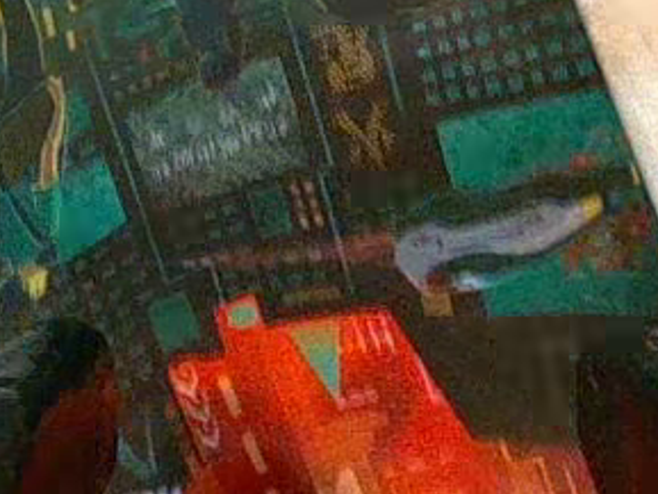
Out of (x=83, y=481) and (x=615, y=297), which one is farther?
(x=615, y=297)

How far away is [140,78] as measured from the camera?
15.9 centimetres

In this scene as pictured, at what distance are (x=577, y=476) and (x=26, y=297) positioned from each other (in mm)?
89

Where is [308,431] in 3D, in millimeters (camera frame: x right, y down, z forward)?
(-3, 25, 125)

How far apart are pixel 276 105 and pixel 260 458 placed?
0.182 ft

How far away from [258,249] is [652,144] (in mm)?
56

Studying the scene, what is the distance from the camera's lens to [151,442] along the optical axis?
13.1 cm

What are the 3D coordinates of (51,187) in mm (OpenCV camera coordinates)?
(-47, -10, 157)

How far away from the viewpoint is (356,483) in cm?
12.0

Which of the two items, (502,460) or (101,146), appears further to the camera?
(101,146)

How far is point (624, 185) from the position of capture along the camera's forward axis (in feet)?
0.412

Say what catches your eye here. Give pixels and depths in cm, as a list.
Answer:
- book (210, 187): 14.6 cm

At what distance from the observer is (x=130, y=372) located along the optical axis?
137mm

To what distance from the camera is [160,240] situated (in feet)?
0.475

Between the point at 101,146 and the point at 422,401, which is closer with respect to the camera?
the point at 422,401

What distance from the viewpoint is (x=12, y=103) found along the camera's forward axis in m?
0.168

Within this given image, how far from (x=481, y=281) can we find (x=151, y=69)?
0.070 metres

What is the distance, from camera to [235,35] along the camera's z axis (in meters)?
0.155
